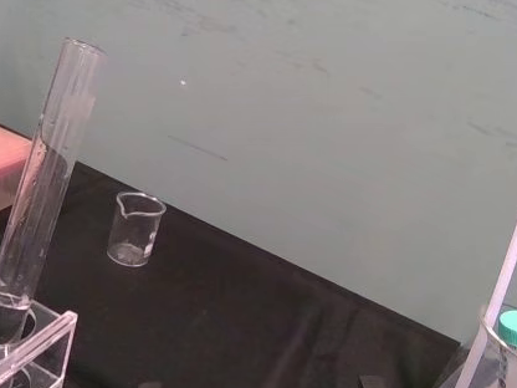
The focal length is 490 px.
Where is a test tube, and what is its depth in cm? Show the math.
Pixel: (21, 289)
Edge pixels: (19, 188), (61, 201)
Apparent span = √((61 − 19)² + (201 − 188)²) = 44 px
Physical span ≈ 1.5 cm
Distance = focal length × physical span / apparent span = 490 × 1.5 / 44 = 16.7 cm
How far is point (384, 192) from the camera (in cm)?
70.7
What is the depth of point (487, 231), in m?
0.68
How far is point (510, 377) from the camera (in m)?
0.29
